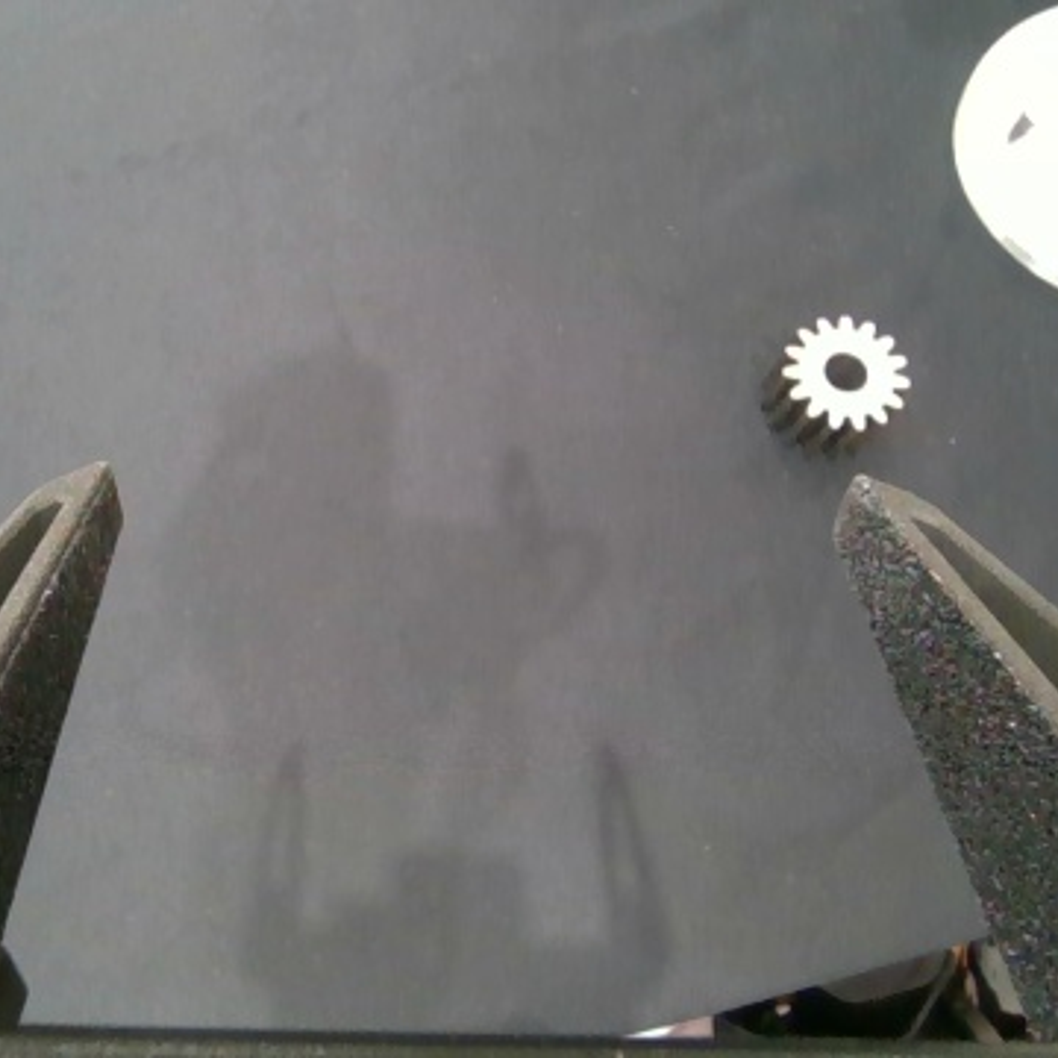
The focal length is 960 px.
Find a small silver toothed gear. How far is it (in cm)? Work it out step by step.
Location: (833, 386)
Edges: (798, 442), (875, 334)
Apparent span = √((875 - 798)² + (442 - 334)²) = 133 px
Actual span ≈ 4.4 cm
Depth = focal length · actual span / apparent span = 960 · 4.4 / 133 = 31.8 cm
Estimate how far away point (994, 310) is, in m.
0.356
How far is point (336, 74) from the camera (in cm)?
39.2
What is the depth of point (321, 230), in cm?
37.2
